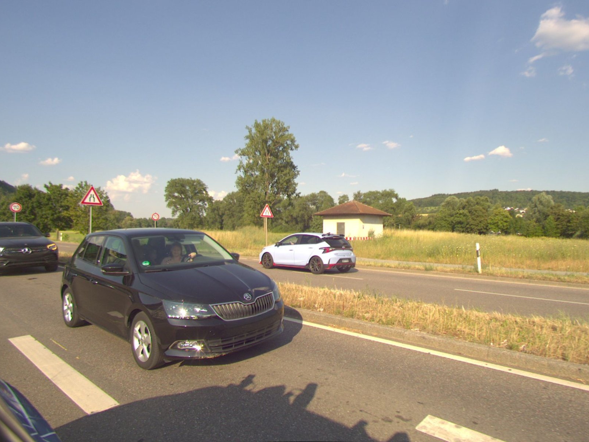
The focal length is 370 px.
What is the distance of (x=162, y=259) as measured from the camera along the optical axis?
230 inches

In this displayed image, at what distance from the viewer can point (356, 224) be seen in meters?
37.8

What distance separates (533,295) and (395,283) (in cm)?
351

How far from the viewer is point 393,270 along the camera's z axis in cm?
1451

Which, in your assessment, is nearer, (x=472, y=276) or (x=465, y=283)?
(x=465, y=283)

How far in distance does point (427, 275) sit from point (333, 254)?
3990 mm

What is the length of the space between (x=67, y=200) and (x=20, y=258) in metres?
66.3

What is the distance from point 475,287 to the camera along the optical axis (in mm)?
9926

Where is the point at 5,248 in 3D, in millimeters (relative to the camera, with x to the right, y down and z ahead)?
(-8777, 805, 11572)

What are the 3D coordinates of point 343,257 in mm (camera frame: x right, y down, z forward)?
(1613, 1154, 11895)

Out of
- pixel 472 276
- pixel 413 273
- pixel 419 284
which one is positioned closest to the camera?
pixel 419 284

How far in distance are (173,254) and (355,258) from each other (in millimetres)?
7290

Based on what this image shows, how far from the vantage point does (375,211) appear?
40588 mm

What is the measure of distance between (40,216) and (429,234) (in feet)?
254

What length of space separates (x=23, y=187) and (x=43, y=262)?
83.0 m

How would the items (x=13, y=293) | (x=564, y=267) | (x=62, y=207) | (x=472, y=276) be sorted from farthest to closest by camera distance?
(x=62, y=207)
(x=564, y=267)
(x=472, y=276)
(x=13, y=293)

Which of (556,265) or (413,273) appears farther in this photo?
(556,265)

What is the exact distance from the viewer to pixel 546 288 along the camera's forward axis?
32.8 feet

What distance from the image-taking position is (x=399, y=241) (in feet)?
106

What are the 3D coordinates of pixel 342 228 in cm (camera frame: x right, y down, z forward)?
(522, 77, 3895)

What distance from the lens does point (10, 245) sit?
11.7m

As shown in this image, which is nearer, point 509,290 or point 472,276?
point 509,290

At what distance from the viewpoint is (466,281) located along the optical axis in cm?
1166
